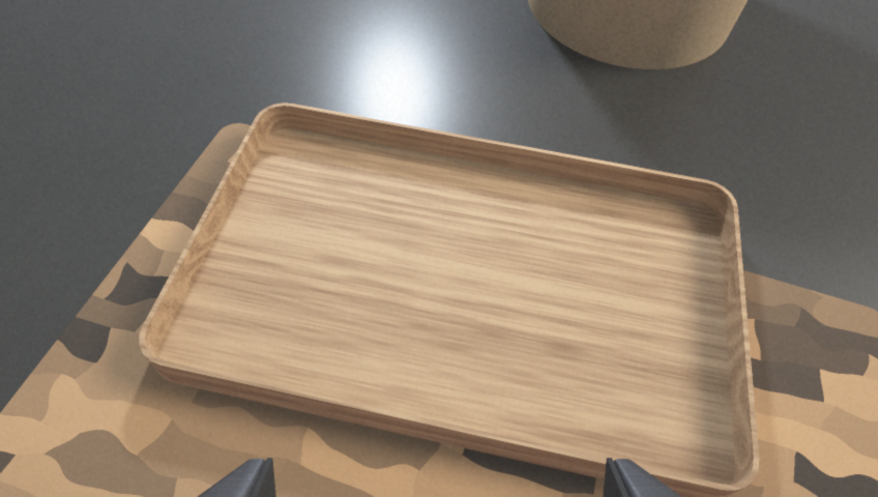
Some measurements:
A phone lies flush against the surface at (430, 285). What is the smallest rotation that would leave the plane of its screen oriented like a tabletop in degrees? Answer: 0°
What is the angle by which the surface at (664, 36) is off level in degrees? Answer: 88°
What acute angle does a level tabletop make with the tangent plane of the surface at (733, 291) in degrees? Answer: 90°
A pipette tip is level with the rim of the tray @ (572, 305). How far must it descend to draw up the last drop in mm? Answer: 18 millimetres
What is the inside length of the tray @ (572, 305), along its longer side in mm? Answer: 263 millimetres
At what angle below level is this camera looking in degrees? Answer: 55°
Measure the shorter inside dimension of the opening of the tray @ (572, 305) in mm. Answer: 162 millimetres
